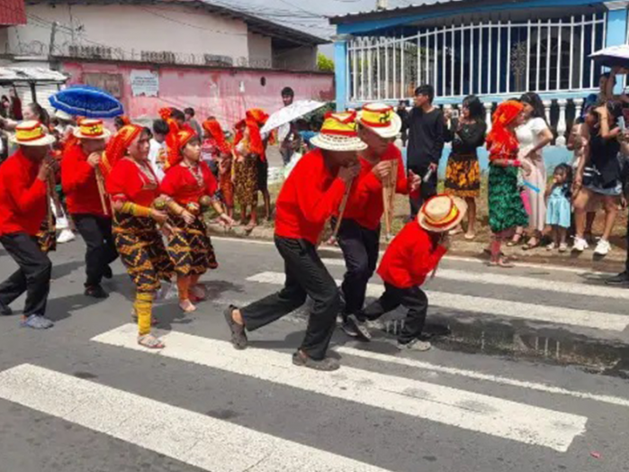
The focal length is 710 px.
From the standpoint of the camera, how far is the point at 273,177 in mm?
15607

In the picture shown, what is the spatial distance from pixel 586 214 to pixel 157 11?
25.2m

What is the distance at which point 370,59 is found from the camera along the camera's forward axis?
13.8 metres

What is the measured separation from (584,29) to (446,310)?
7.55 meters

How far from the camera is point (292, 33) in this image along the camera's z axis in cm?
3663

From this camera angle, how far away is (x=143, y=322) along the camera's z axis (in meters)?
5.50

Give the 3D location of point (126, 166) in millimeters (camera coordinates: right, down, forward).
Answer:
(-1522, -565, 5634)

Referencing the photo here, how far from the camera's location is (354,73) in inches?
558

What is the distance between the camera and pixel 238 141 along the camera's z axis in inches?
413

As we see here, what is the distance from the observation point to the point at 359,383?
15.5 feet

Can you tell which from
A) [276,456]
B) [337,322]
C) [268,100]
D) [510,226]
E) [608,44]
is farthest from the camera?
[268,100]

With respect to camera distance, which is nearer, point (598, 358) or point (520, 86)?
point (598, 358)

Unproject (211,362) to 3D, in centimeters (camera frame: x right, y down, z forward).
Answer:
(-75, 93, 514)

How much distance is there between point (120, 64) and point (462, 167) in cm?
1918

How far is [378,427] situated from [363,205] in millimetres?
1957

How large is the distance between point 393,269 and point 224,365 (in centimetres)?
143

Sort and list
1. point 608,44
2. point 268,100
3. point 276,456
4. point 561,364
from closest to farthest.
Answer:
1. point 276,456
2. point 561,364
3. point 608,44
4. point 268,100

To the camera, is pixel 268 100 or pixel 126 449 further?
pixel 268 100

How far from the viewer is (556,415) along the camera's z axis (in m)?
4.18

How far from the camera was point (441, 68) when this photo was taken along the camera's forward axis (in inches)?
517

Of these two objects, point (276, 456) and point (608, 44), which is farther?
point (608, 44)

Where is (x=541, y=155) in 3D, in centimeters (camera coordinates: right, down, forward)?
(260, -93, 835)

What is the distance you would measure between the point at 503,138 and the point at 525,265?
1.47m
